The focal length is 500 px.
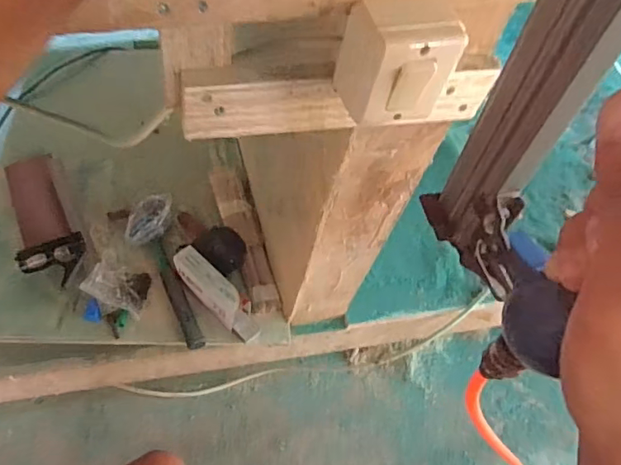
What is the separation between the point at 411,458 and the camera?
833 mm

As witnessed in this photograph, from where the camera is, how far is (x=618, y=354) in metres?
0.158

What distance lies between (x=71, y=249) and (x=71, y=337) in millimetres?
138

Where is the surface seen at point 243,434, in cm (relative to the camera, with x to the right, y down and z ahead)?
(-11.3, 34.1, 81.0)

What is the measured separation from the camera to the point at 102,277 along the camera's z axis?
2.224 ft

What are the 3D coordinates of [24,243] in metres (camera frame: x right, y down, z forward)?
(-0.443, 0.015, 0.728)

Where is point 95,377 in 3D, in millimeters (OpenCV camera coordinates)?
(-314, 212, 680)

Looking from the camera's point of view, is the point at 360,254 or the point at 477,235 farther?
the point at 360,254

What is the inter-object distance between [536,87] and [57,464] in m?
0.823

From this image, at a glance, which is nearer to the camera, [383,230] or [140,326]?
[383,230]

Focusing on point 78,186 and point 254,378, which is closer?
point 78,186

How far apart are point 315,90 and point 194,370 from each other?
0.508 metres

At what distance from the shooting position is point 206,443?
78.3 cm

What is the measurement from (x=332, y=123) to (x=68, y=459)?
693 millimetres

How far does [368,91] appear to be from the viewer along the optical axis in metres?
0.311

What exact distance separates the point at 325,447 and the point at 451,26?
70.2cm

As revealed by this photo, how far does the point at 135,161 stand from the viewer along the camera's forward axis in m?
0.840

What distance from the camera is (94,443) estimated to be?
2.456 feet

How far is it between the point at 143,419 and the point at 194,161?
448 mm

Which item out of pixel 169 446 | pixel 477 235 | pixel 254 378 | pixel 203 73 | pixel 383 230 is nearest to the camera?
pixel 477 235

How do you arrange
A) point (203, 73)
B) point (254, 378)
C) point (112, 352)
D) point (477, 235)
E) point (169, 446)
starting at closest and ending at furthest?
point (477, 235) → point (203, 73) → point (112, 352) → point (169, 446) → point (254, 378)

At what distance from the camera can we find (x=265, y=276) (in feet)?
2.448

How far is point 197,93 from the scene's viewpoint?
327 millimetres
